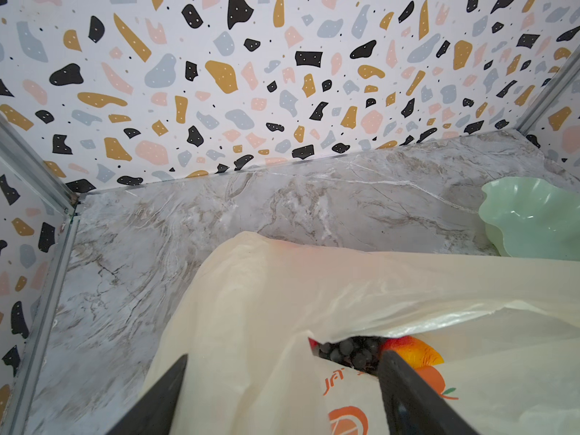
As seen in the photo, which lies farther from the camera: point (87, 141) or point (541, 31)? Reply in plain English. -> Point (541, 31) is the farther one.
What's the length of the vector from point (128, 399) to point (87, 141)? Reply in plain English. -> It's about 0.40m.
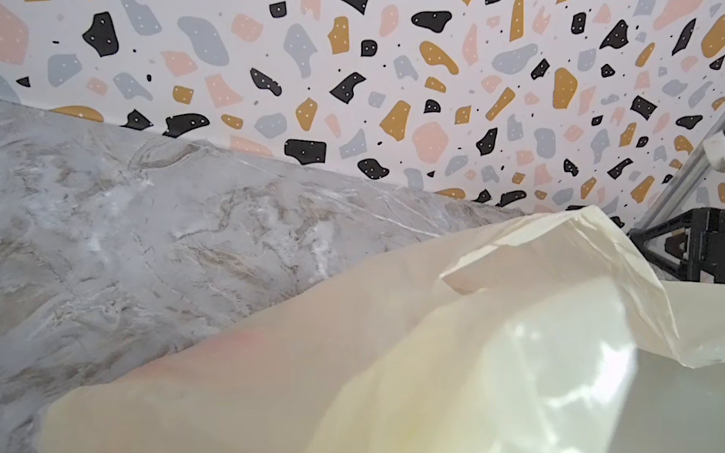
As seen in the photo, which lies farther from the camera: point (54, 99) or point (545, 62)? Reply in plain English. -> Point (545, 62) is the farther one.
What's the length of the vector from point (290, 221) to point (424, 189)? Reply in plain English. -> It's about 0.27m.
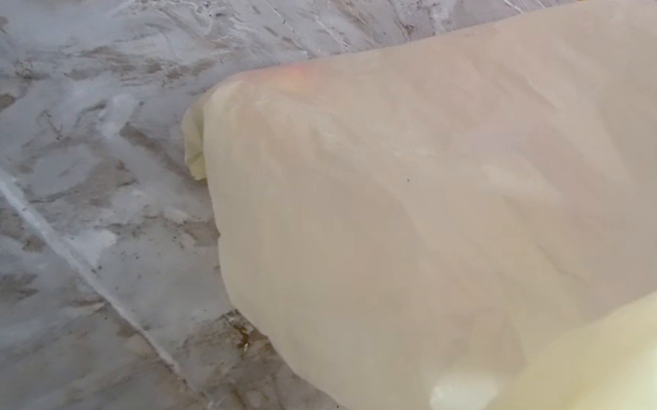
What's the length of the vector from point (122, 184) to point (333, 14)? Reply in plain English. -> It's about 0.20m.
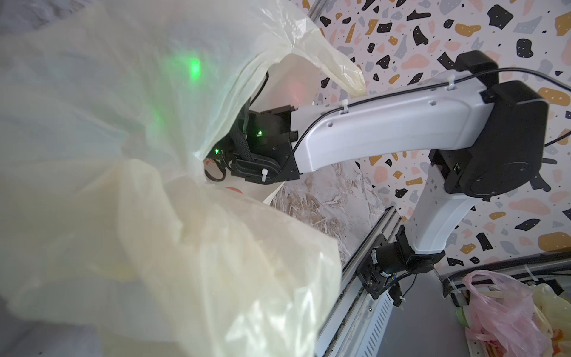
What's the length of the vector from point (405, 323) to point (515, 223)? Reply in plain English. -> It's about 0.44m.
